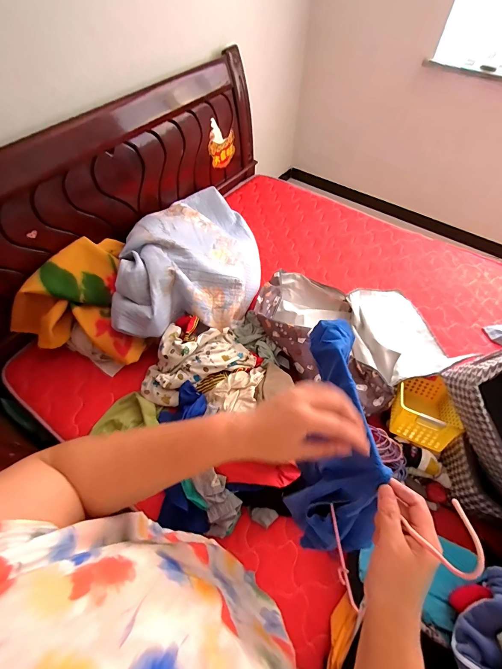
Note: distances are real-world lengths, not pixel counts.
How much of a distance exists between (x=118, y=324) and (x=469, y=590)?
3.859 feet

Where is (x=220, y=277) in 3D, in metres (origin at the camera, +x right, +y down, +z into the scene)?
(-0.120, -0.225, 1.207)

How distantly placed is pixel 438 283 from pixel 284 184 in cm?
101.4

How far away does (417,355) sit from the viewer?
1119 mm

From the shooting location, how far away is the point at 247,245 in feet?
4.823

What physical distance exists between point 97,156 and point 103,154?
2.7cm

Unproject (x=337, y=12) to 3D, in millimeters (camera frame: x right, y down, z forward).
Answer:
(499, -1858, 1775)

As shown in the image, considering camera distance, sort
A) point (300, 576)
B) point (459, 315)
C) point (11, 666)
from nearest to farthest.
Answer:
point (11, 666)
point (300, 576)
point (459, 315)

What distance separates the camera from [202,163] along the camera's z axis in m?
1.502

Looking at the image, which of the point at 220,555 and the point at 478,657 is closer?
the point at 220,555

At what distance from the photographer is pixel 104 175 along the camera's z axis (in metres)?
1.179

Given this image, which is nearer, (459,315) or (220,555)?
(220,555)

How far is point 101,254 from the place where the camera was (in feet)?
3.915

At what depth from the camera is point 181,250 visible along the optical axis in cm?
112.3

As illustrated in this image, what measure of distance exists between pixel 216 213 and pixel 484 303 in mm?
1287

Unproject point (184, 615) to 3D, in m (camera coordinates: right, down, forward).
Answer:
(-0.053, 0.226, 0.247)

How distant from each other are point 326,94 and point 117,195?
65.50 inches

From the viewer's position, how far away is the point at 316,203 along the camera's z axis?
5.649 ft

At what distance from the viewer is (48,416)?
109.5cm

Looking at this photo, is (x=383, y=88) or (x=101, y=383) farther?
(x=383, y=88)

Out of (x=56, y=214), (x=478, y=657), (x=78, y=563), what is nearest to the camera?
(x=78, y=563)

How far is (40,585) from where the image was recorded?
209 millimetres

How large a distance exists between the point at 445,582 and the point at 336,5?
8.760ft
